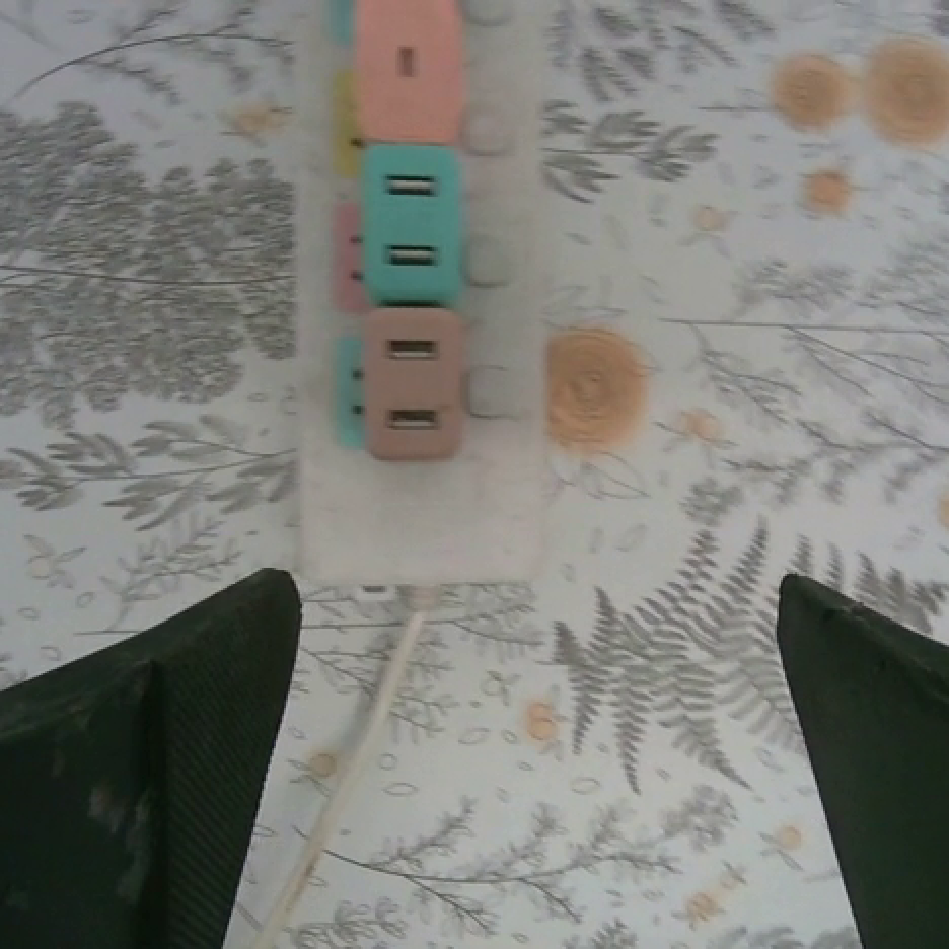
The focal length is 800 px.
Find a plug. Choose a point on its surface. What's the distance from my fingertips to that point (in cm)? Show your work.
Where the fingertips would meet: at (534, 588), depth ≈ 14.9 cm
Plug: at (410, 359), depth ≈ 20.7 cm
Forward = object depth − fingertip depth = 20.7 − 14.9 = 5.8 cm
Right of the fingertips ≈ -3.2 cm
Down from the fingertips ≈ -5.2 cm
Total distance = √(forward² + right² + down²) = √(5.8² + (-3.2)² + (-5.2)²) = 8.4 cm
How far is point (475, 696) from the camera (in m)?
0.286
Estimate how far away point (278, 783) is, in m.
0.278
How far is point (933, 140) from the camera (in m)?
0.306
